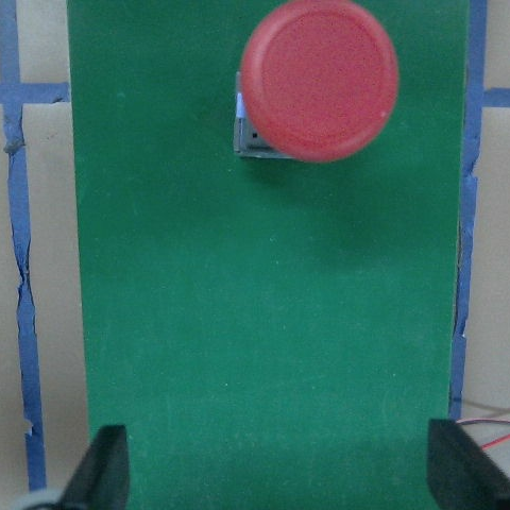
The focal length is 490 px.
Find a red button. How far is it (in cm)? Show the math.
Location: (320, 79)
Endpoints: (238, 75), (397, 85)
Apparent size = sqrt((397 - 238)**2 + (85 - 75)**2) = 159 px
Physical size ~ 4.4 cm
Depth = focal length * physical size / apparent size = 490 * 4.4 / 159 = 13.6 cm
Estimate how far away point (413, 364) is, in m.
0.203
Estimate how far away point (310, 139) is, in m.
0.134
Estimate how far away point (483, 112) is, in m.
0.261
